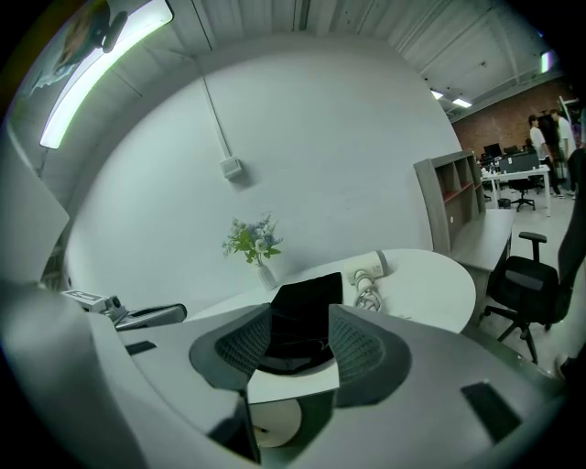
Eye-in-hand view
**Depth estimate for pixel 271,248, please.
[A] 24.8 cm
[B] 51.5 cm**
[B]

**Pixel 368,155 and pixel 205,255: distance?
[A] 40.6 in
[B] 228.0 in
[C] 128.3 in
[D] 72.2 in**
[A]

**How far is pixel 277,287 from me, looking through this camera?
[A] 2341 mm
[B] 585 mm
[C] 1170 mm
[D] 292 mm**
[B]

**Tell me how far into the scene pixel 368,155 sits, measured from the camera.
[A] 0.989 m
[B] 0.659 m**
[B]

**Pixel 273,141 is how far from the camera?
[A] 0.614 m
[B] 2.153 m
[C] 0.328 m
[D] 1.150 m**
[A]

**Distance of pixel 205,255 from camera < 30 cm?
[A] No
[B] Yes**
[A]

